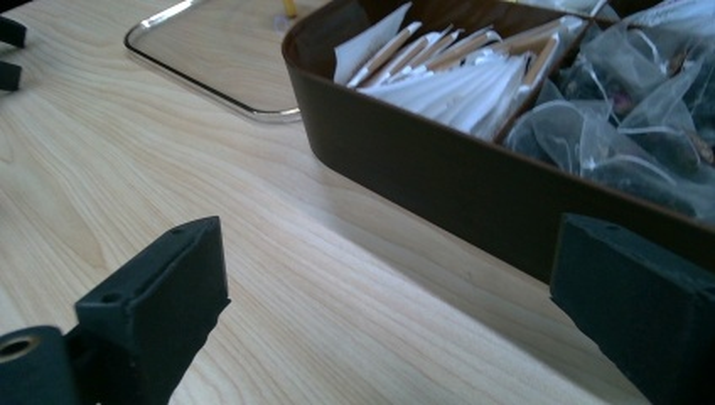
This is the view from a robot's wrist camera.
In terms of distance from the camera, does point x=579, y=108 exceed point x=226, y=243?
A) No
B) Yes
A
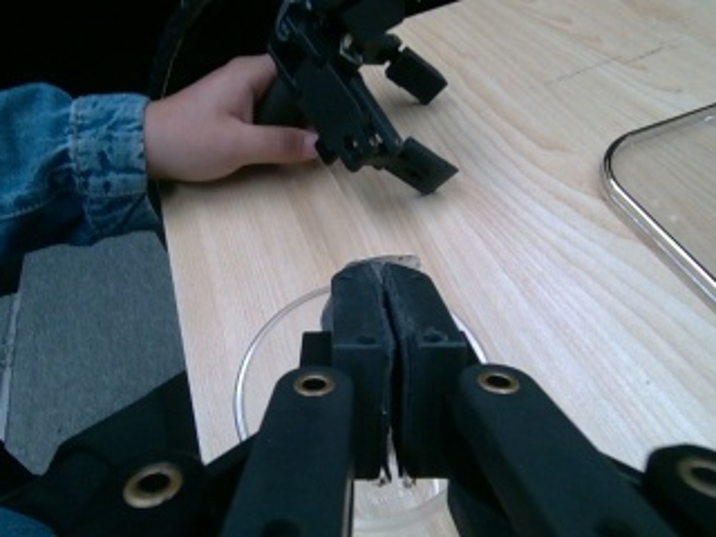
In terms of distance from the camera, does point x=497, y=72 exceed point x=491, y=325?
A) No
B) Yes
B
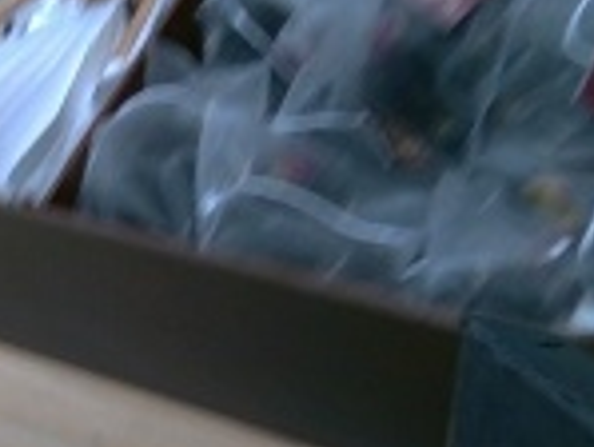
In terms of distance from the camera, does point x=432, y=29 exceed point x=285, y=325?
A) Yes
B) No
A
